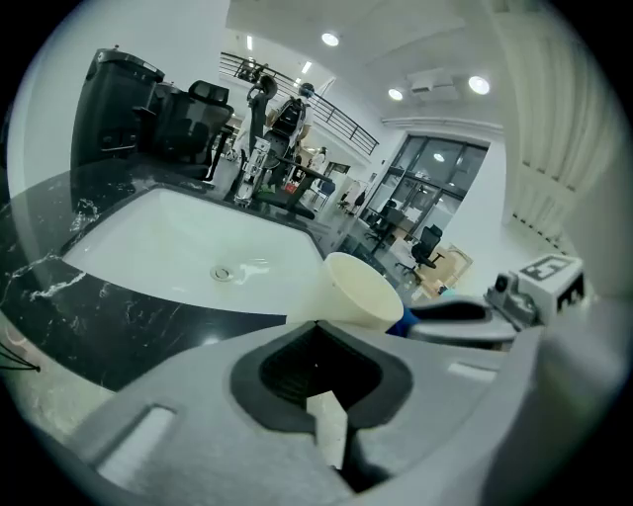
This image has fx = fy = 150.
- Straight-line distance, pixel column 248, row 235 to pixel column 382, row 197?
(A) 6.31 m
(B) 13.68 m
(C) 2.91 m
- A
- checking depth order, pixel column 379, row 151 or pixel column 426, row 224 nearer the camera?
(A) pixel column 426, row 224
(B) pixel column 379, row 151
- A
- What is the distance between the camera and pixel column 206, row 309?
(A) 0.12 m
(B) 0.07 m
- A
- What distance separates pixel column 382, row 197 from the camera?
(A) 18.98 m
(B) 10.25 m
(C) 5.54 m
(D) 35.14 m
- C
